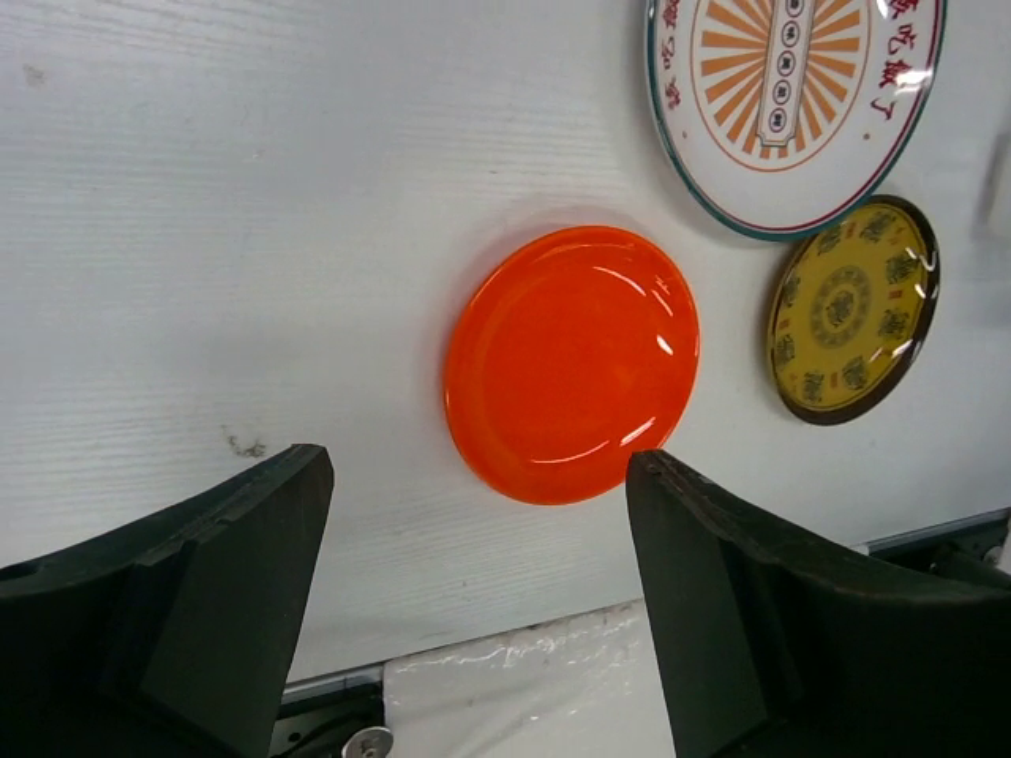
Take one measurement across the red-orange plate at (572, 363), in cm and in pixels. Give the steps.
Real size: about 14.9 cm
Edges: (468, 467), (673, 262)
Size in the image = sqrt((673 - 468)^2 + (467 - 262)^2) = 290 px
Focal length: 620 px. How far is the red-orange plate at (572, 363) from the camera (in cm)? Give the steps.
Depth = focal length * real size / size in the image = 620 * 14.9 / 290 = 31.9 cm
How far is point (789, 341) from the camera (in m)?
0.391
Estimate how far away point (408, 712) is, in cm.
36.4
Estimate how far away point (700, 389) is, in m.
0.377
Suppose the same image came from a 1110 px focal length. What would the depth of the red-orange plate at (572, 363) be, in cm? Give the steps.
Depth = focal length * real size / size in the image = 1110 * 14.9 / 290 = 57.0 cm
